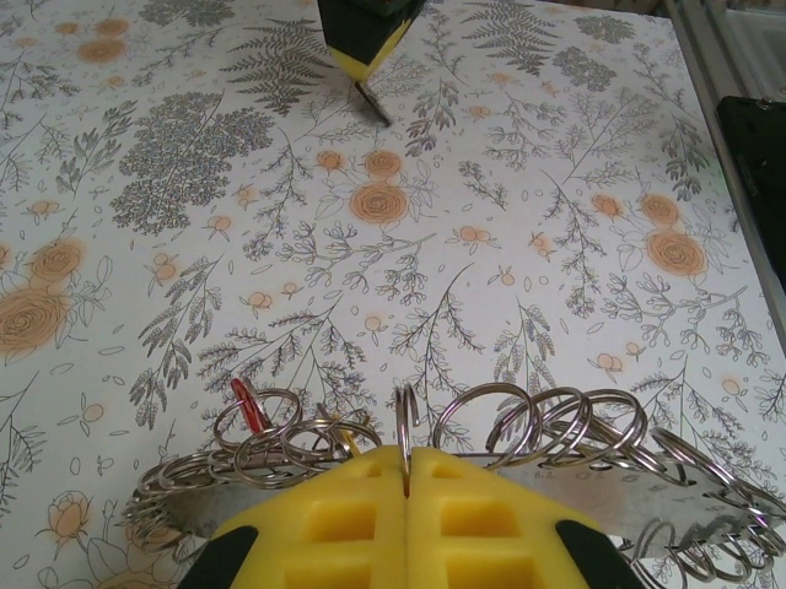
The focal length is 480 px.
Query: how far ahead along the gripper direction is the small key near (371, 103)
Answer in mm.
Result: Approx. 351 millimeters.
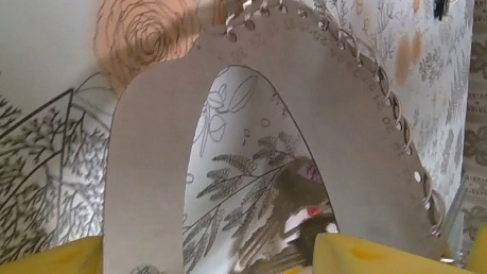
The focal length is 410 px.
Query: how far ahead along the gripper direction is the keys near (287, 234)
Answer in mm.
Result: Approx. 74 millimeters.
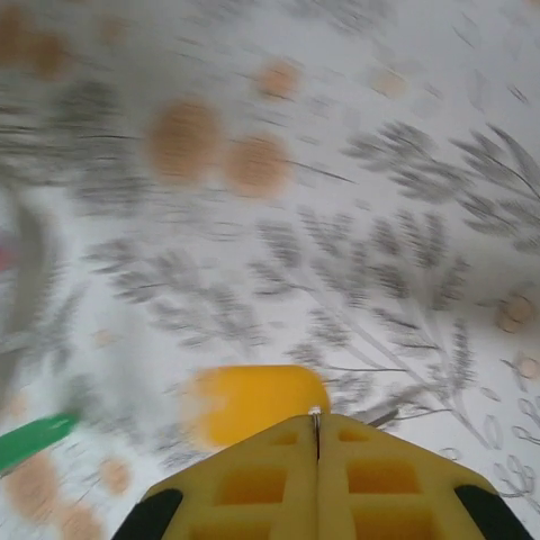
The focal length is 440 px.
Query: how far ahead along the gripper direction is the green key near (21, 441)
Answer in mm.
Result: Approx. 80 millimeters.
